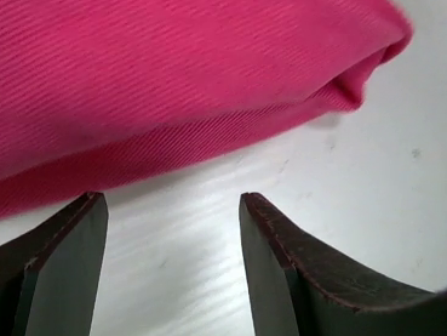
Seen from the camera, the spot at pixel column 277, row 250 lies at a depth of 9.6 cm.
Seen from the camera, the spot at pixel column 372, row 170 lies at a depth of 20.4 cm.
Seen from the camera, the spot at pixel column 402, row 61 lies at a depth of 21.2 cm.
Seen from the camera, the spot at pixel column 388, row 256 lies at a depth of 20.6 cm.
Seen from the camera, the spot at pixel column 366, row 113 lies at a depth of 20.4 cm.
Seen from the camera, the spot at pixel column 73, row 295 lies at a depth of 10.8 cm.
